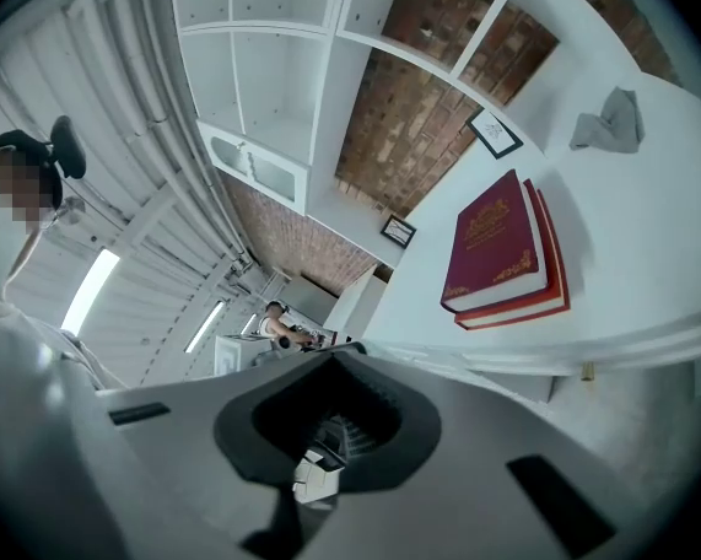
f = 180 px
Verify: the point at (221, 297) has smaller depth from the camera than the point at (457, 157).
nope
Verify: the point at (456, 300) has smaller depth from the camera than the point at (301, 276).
yep
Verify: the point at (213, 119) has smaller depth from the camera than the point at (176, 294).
yep
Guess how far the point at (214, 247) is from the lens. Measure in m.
about 2.63 m
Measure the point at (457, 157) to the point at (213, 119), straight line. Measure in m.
about 1.05 m
